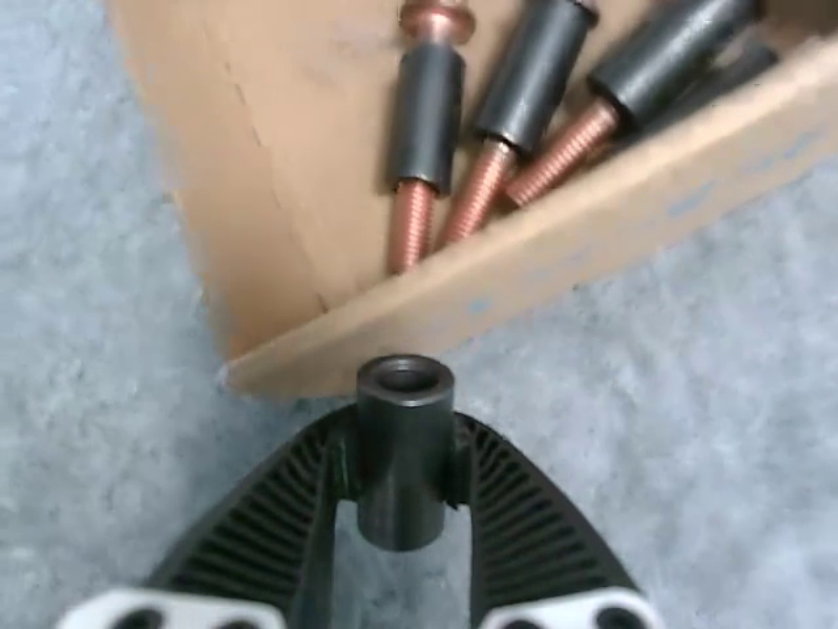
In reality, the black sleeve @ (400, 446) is 2.0 centimetres wide.
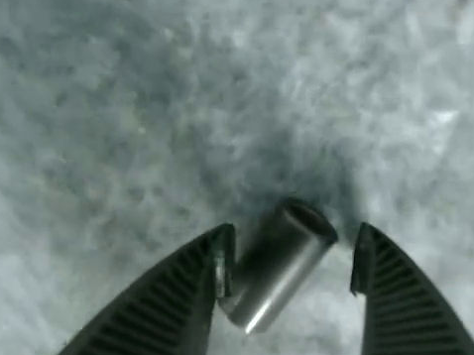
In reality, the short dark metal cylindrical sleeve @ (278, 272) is 1.6 centimetres wide.
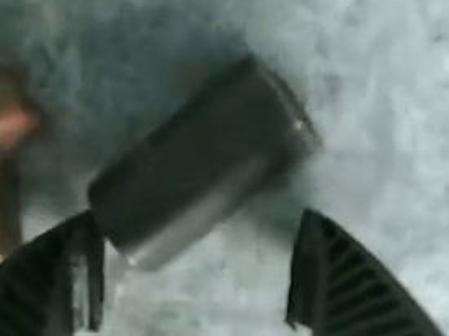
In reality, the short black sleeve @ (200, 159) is 1.8 centimetres wide.
